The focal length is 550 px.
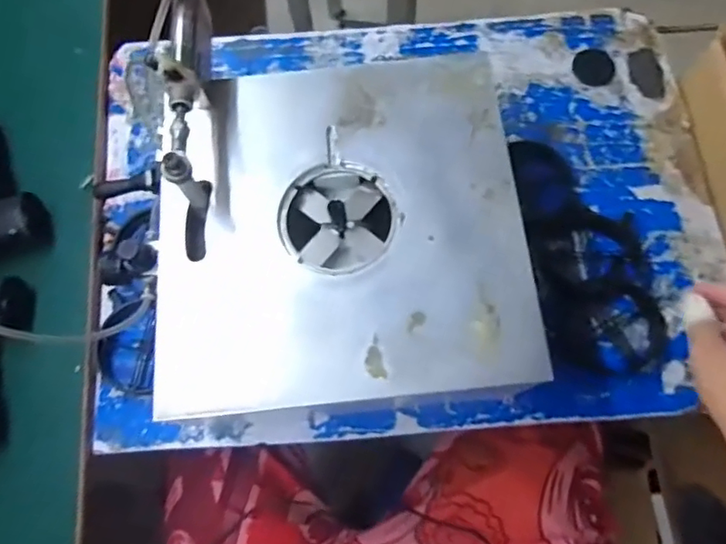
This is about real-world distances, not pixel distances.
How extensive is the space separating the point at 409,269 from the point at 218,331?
161mm

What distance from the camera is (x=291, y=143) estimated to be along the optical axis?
481mm

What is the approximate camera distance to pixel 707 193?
0.621 meters

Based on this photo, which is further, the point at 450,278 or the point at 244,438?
the point at 244,438

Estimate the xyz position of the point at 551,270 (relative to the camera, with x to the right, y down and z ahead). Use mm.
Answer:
(203, -2, 590)

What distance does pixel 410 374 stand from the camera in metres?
0.421

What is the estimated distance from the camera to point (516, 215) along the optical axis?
1.469 feet

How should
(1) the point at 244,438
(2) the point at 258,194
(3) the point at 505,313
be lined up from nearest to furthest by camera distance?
(3) the point at 505,313, (2) the point at 258,194, (1) the point at 244,438

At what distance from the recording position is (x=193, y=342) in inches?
17.45

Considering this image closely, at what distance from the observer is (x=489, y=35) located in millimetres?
698

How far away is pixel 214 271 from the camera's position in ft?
1.515

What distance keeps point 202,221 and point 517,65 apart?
449mm

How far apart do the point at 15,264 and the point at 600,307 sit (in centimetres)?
61.7

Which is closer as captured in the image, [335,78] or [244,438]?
[335,78]

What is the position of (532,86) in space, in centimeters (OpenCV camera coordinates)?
(21.1, -23.0, 67.4)

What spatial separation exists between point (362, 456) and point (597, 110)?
829 mm

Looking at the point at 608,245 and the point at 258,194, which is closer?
the point at 258,194

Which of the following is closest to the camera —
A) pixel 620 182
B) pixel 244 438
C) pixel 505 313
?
pixel 505 313

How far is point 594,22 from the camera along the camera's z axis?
2.278 ft

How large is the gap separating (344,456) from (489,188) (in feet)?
2.798

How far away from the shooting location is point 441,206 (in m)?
0.461

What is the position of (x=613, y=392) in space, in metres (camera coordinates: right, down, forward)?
(0.254, 0.121, 0.559)

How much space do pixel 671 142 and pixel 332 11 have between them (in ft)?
3.100
